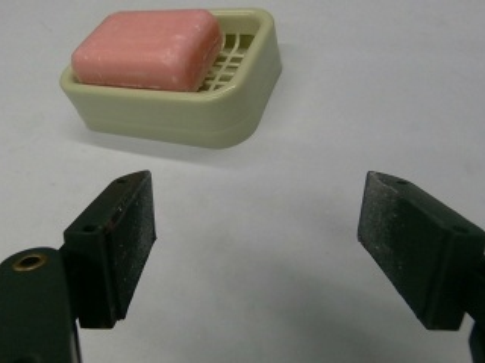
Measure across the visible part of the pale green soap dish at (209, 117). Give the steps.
Actual span ≈ 12.6 cm
Edges: (90, 129), (278, 56)
Span in the image = sqrt((278 - 90)^2 + (129 - 56)^2) = 202 px
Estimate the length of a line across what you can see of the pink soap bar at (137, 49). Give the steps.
Actual span ≈ 8.2 cm
Edges: (76, 49), (219, 49)
Span in the image = 219 - 76 = 143 px
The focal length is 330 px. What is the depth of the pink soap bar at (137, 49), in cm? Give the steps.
Depth = focal length * actual span / span in the image = 330 * 8.2 / 143 = 18.9 cm
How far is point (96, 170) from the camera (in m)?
0.193
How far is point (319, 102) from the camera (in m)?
0.185
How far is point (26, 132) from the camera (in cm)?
23.2
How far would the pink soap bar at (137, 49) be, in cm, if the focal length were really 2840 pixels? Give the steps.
Depth = focal length * actual span / span in the image = 2840 * 8.2 / 143 = 162.9 cm
